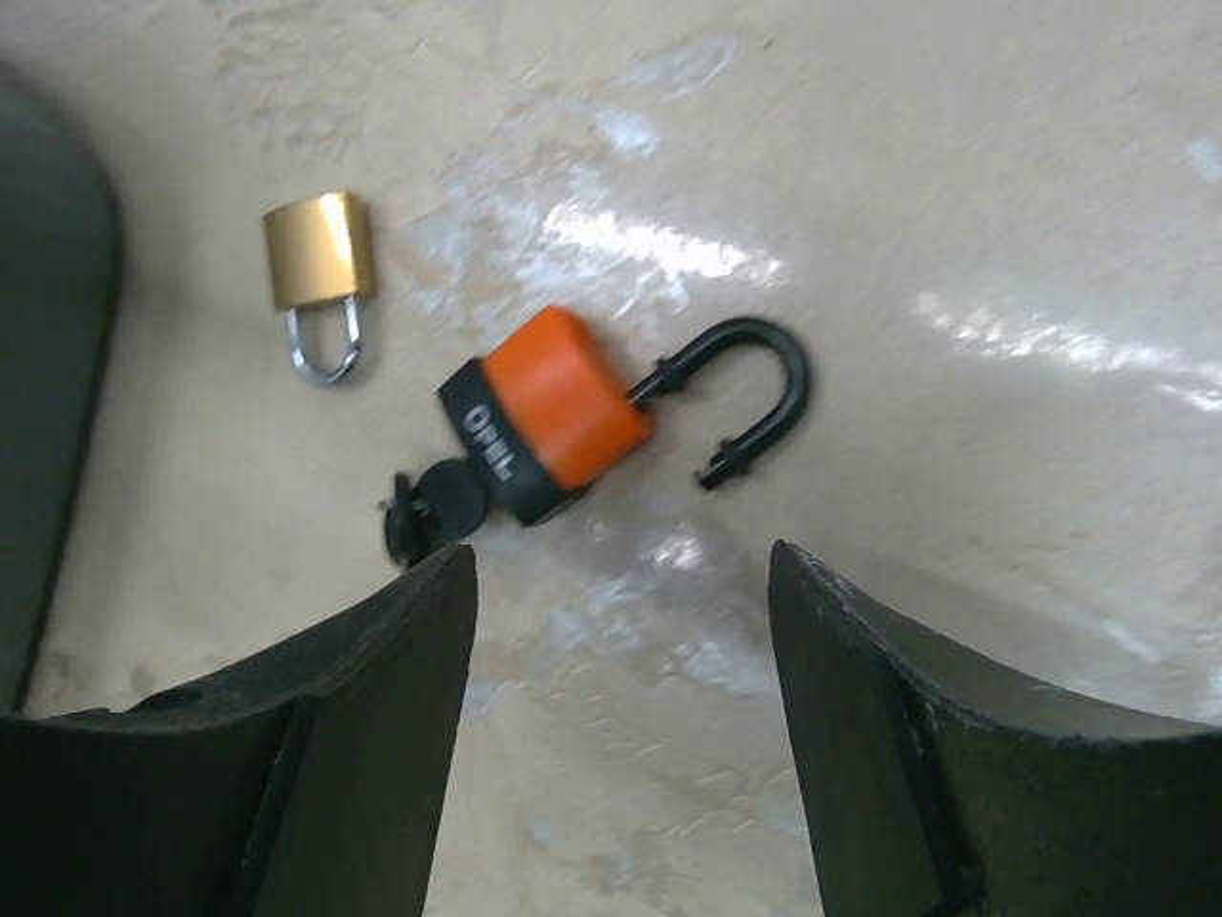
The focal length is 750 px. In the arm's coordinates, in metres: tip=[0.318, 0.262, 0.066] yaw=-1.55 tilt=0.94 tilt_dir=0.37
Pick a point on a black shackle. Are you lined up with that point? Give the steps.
Black shackle: at (736, 453)
Where the gripper would land if lowered straight down: (705, 535)
Offset right in the picture ≈ 0.010 m
Offset up in the picture ≈ 0.021 m
Picture right, in the arm's axes = (cos(yaw), sin(yaw)) = (cos(-1.55), sin(-1.55)) = (0.021, -1.000)
Picture up, in the arm's axes = (-sin(yaw), cos(yaw)) = (1.000, 0.021)
Move = offset right × picture right + offset up × picture up = 0.010 × (0.021, -1.000) + 0.021 × (1.000, 0.021) = (0.021, -0.010) m
Target = tip + move = (0.318, 0.262) + (0.021, -0.010) = (0.339, 0.252) m
Length of the move = √(0.021² + (-0.010)²) = 0.023 m
Lined up (within 0.02 m)? 0.023 ≥ 0.02, so no
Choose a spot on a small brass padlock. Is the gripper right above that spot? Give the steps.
Small brass padlock: at (319, 253)
Where the gripper would land if lowered straight down: (705, 535)
Offset right in the picture ≈ -0.118 m
Offset up in the picture ≈ 0.082 m
Picture right, in the arm's axes = (cos(yaw), sin(yaw)) = (cos(-1.55), sin(-1.55)) = (0.021, -1.000)
Picture up, in the arm's axes = (-sin(yaw), cos(yaw)) = (1.000, 0.021)
Move = offset right × picture right + offset up × picture up = -0.118 × (0.021, -1.000) + 0.082 × (1.000, 0.021) = (0.080, 0.120) m
Target = tip + move = (0.318, 0.262) + (0.080, 0.120) = (0.398, 0.382) m
Length of the move = √(0.080² + 0.120²) = 0.144 m
Lined up (within 0.02 m)? 0.144 ≥ 0.02, so no
